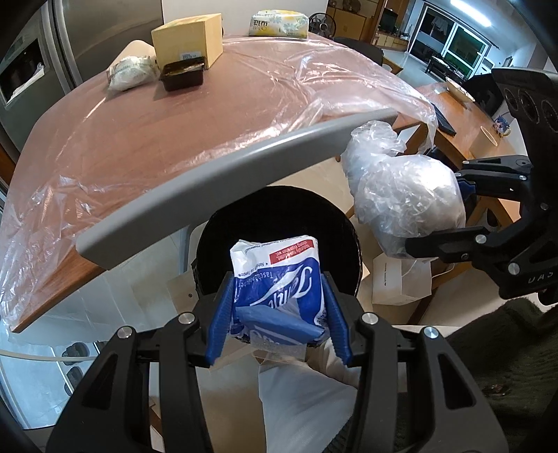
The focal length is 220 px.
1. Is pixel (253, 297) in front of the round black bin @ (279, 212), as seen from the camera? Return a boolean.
True
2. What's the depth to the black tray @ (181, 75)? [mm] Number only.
170
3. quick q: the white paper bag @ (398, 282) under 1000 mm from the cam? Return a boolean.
True
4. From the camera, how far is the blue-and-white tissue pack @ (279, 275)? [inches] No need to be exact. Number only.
4
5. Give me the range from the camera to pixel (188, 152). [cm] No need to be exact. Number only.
14
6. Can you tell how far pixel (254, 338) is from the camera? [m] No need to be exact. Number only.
0.09
